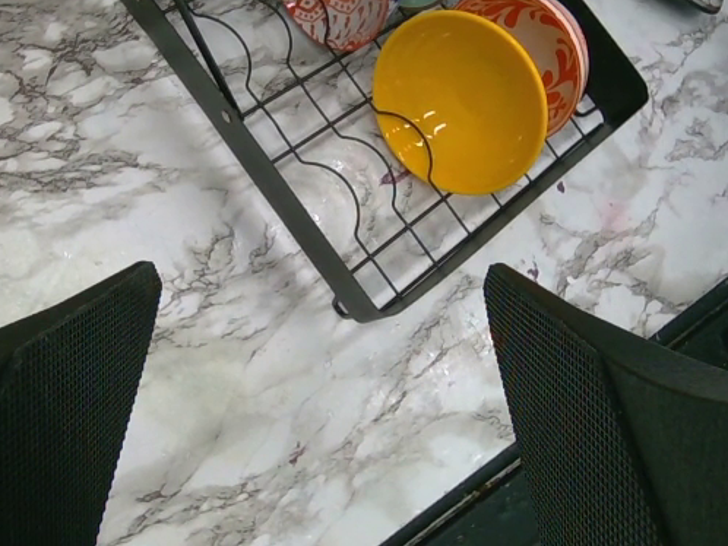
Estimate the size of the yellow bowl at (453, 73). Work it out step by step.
Physical span ~ 12.3 cm
Opposite edges: (459, 12), (459, 193)
Span in the image = 193 - 12 = 181 px
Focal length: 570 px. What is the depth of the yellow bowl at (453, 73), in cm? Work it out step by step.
Depth = focal length * physical span / span in the image = 570 * 12.3 / 181 = 38.7 cm
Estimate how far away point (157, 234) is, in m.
0.371
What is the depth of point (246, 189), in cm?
39.5
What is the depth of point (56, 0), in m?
0.392
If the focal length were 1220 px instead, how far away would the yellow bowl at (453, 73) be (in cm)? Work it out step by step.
Depth = focal length * physical span / span in the image = 1220 * 12.3 / 181 = 82.9 cm
